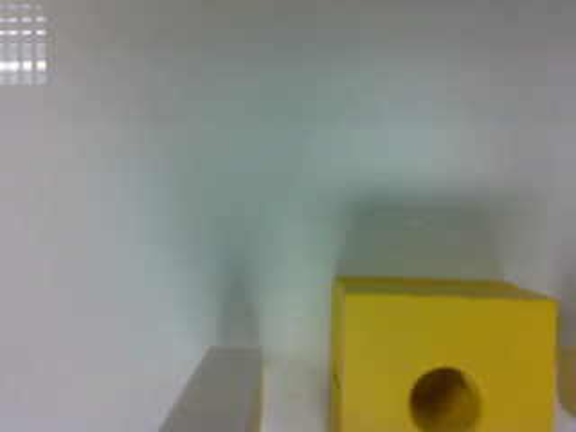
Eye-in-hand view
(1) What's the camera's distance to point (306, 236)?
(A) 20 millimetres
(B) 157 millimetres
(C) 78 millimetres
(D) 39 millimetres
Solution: (B)
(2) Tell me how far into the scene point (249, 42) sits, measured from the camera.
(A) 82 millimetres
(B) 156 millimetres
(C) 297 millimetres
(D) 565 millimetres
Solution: (B)
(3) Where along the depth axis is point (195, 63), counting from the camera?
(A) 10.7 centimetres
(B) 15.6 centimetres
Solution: (B)
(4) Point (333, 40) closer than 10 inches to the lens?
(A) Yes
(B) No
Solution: (A)
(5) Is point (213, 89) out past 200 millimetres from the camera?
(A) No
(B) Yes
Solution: (A)
